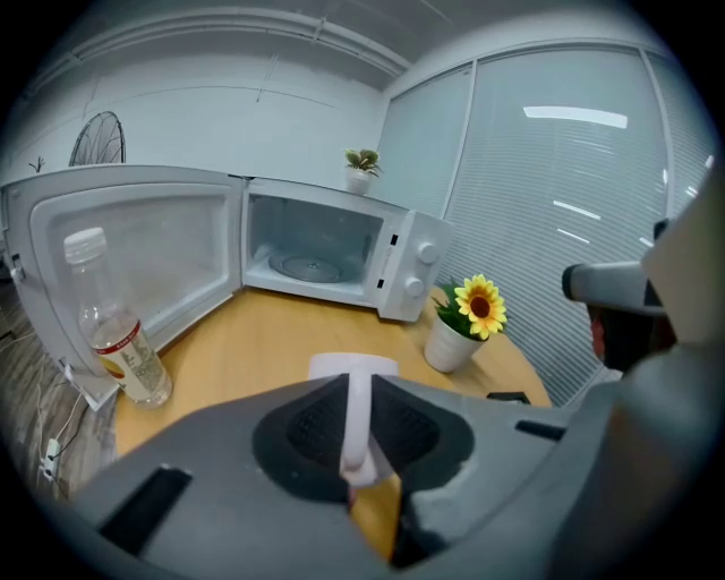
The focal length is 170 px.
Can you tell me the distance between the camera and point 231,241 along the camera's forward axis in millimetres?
281

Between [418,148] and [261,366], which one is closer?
[261,366]

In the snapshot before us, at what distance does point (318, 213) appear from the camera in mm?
537

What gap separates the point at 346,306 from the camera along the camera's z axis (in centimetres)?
42.0

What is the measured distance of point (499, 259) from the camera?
0.699 m

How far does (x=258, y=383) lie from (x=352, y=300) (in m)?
0.258

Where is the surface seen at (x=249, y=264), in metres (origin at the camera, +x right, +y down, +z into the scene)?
(-0.260, -0.058, 0.358)

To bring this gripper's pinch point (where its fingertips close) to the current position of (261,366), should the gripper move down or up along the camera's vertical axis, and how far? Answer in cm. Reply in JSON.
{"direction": "down", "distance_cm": 6.0}

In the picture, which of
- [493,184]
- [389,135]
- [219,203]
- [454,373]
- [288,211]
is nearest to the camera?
[219,203]

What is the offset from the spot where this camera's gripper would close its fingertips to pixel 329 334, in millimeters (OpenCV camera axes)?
(-69, 34, 208)

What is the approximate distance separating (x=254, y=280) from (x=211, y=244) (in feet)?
0.435

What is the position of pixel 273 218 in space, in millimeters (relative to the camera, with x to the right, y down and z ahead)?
(-275, -225, 483)

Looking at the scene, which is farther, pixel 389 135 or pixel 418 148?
pixel 389 135

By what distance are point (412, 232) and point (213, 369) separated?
1.307 feet

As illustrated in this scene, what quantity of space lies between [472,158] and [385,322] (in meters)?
1.107

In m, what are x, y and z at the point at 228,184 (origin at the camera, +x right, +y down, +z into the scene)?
(-0.228, -0.181, 0.222)

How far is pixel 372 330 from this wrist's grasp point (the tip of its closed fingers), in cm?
25.6

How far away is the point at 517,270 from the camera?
0.622m

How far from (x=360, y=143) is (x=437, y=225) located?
6.798ft

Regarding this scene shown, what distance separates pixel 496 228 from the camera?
2.290ft

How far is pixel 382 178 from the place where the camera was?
1588 mm

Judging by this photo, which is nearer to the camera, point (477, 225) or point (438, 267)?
point (438, 267)

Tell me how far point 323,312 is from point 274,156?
6.309ft

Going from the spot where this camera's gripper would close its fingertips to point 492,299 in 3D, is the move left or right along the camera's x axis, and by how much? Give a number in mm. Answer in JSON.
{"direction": "right", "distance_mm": 208}

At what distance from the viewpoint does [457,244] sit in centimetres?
91.1

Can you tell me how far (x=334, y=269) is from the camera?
19.91 inches

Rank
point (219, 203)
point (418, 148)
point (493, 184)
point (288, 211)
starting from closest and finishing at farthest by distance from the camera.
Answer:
1. point (219, 203)
2. point (288, 211)
3. point (493, 184)
4. point (418, 148)
